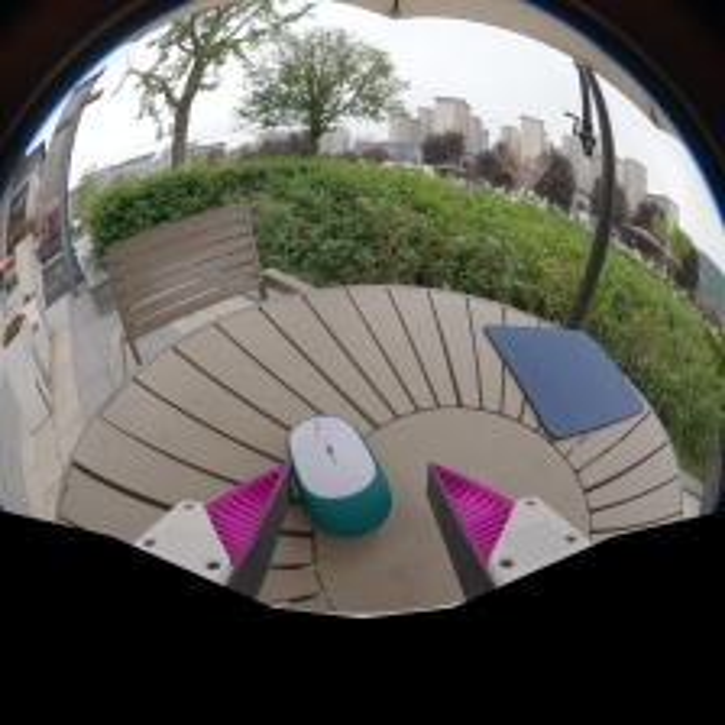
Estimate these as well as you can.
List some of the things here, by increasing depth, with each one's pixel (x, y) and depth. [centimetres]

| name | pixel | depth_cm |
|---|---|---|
| blue mouse pad | [564, 377] | 30.5 |
| brown slatted chair | [166, 273] | 60.7 |

